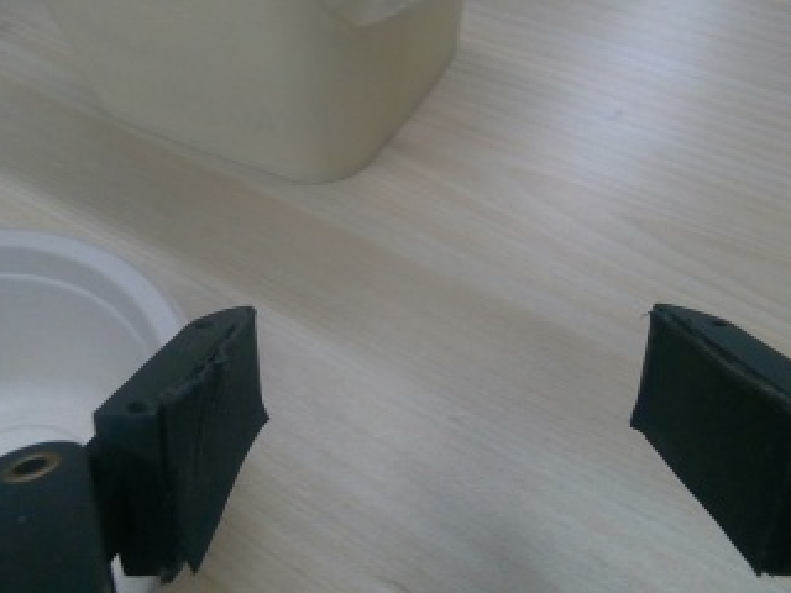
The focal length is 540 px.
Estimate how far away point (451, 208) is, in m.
0.216
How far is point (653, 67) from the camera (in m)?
0.278
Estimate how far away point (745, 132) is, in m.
0.248
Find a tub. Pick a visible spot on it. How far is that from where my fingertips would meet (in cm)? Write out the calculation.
Where the fingertips would meet: pixel (442, 327), depth ≈ 11.2 cm
Tub: pixel (273, 75), depth ≈ 18.2 cm
Forward = object depth - fingertip depth = 18.2 - 11.2 = 7.0 cm
Right of the fingertips ≈ -5.2 cm
Down from the fingertips ≈ -8.2 cm
Straight-line distance = sqrt(forward^2 + right^2 + down^2) = sqrt(7.0^2 + (-5.2)^2 + (-8.2)^2) = 12.0 cm
